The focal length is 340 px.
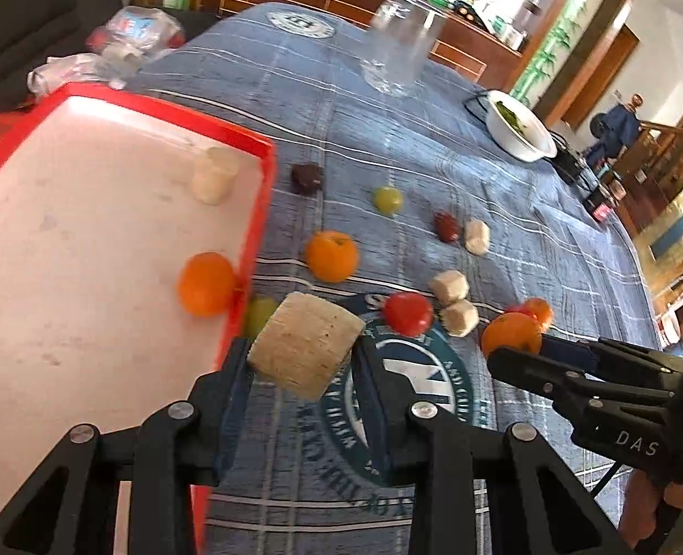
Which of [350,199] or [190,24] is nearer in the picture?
[350,199]

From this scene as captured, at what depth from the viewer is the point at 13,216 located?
14.4 centimetres

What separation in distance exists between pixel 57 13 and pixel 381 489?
3.970 ft

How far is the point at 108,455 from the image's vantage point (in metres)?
0.058

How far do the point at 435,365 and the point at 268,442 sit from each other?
130 millimetres

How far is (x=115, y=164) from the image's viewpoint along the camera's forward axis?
0.668ft

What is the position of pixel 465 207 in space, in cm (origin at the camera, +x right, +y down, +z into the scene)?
(13.0, -7.1, 33.5)

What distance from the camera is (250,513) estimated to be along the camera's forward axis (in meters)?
0.142

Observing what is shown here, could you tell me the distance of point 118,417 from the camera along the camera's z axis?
0.441 feet

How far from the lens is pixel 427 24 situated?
355mm

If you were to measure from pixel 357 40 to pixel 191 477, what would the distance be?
0.671 metres

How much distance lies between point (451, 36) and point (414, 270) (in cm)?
107.3

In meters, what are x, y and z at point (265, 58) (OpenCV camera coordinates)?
(-0.094, -0.292, 0.380)

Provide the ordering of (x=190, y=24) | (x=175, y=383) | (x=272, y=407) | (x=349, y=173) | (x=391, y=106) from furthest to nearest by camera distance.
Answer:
(x=190, y=24)
(x=391, y=106)
(x=349, y=173)
(x=272, y=407)
(x=175, y=383)

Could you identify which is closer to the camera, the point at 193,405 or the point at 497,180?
the point at 193,405

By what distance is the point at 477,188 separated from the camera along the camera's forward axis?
38.7 centimetres

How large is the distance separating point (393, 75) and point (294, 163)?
26.0 centimetres

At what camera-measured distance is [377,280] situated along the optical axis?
25.8cm

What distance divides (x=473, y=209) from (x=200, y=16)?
45.33 inches

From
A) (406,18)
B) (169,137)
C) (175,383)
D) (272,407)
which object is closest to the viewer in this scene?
(175,383)

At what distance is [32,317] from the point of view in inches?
5.15

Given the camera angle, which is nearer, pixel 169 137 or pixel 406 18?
pixel 169 137

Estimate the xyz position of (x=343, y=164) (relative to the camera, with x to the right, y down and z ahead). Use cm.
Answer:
(0.3, -10.7, 31.2)
